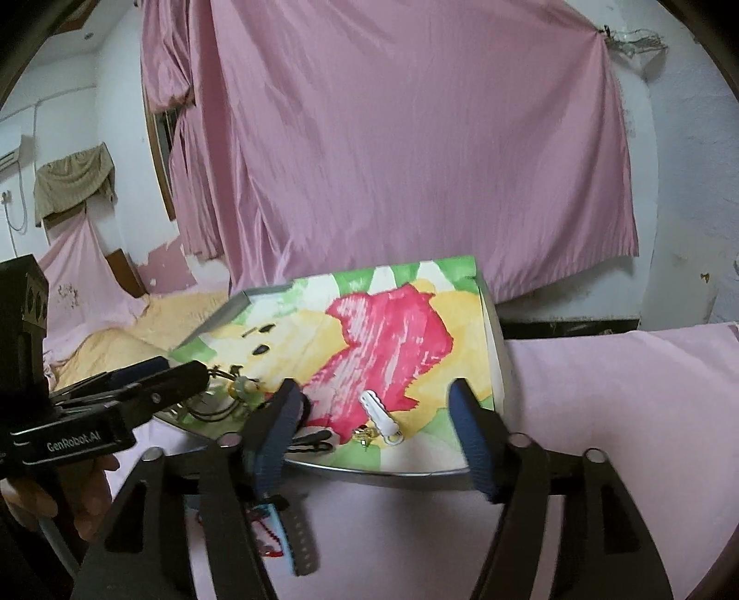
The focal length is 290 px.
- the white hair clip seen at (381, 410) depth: 198 millimeters
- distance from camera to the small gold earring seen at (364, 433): 188 millimeters
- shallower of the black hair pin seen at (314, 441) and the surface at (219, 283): the black hair pin seen at (314, 441)
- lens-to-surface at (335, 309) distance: 347 millimeters
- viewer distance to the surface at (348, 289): 357 millimeters
